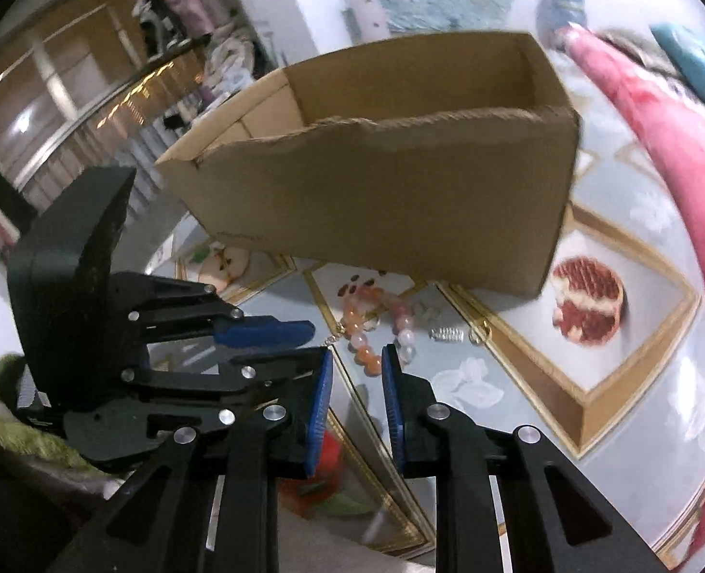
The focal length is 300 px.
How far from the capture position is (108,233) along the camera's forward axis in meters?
0.090

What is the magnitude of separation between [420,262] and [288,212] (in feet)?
0.288

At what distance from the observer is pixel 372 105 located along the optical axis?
0.304 m

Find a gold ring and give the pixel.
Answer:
[478,335]

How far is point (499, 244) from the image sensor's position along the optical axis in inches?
5.06

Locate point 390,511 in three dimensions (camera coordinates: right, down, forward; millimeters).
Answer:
(18, 110, 114)

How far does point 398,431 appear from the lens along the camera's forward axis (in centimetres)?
7.4

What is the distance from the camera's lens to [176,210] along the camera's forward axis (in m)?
1.643

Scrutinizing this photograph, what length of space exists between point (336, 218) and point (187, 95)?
2.855 meters

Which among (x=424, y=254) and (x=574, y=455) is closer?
(x=574, y=455)

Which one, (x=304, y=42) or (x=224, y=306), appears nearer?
(x=224, y=306)

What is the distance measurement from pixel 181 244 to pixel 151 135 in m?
2.432

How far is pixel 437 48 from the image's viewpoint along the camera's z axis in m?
0.214

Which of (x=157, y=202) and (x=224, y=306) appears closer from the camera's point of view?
(x=224, y=306)

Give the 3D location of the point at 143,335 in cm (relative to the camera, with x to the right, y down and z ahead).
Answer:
(-10.8, 2.6, 12.4)

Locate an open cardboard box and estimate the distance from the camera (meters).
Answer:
[399,198], 0.133 meters

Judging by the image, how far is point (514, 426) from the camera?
4.61 inches

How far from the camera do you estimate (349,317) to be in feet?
0.607

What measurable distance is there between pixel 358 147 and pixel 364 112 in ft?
0.826
